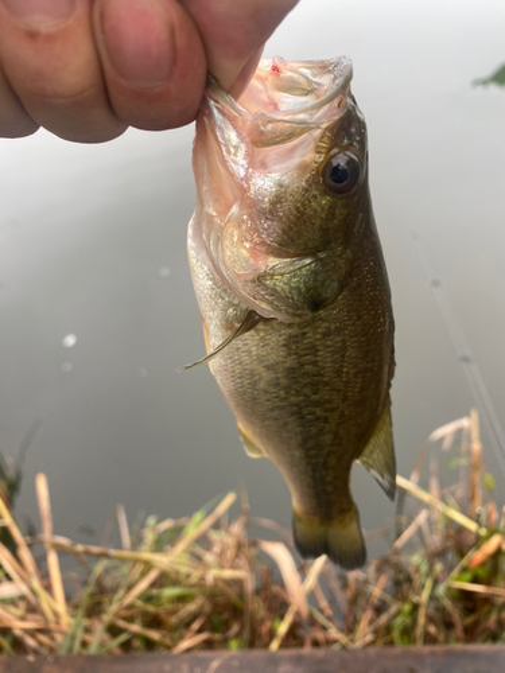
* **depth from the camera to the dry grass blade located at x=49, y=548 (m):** 0.366
